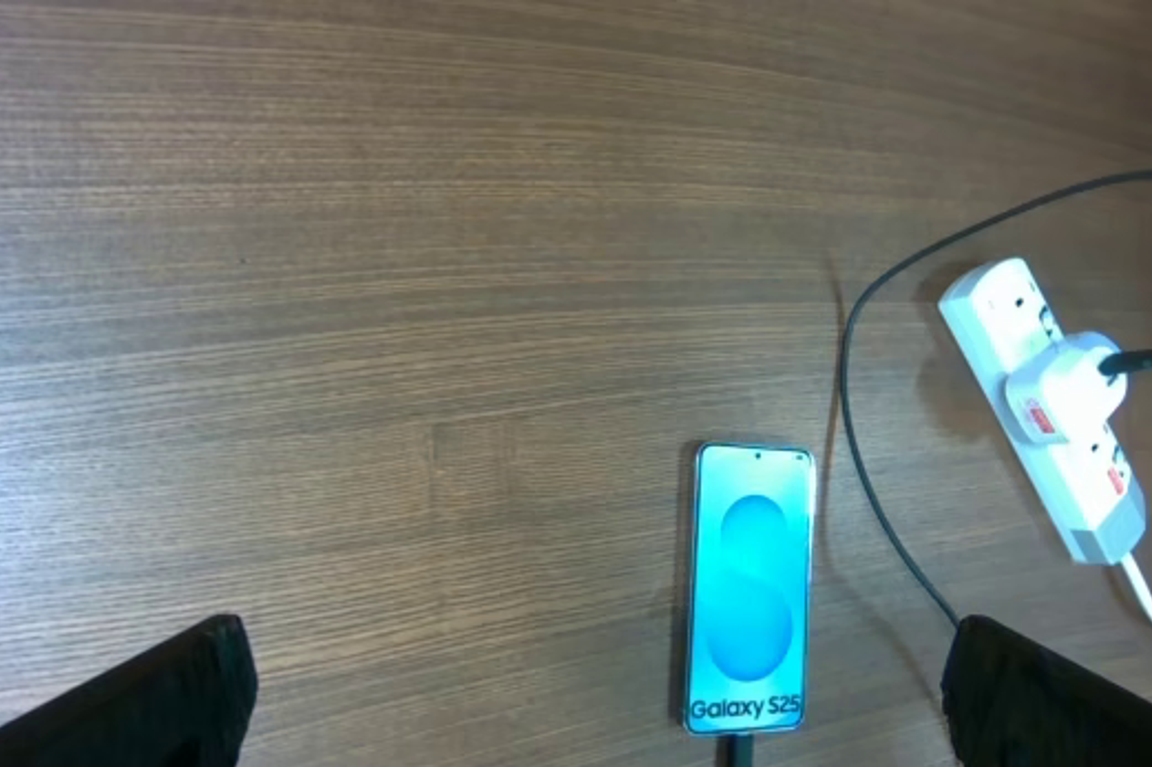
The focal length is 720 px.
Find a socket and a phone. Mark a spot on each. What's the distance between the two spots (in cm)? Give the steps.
Socket: at (996, 310), depth ~ 42.2 cm
Phone: at (755, 482), depth ~ 37.1 cm
Offset across the image ~ 18.1 cm
Depth offset = 42.2 - 37.1 = 5.1 cm
Total distance = sqrt(offset across the image**2 + depth offset**2) = sqrt(18.1**2 + 5.1**2) = 18.8 cm
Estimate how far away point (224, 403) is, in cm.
29.5
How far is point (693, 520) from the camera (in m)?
0.37
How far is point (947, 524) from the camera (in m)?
0.43
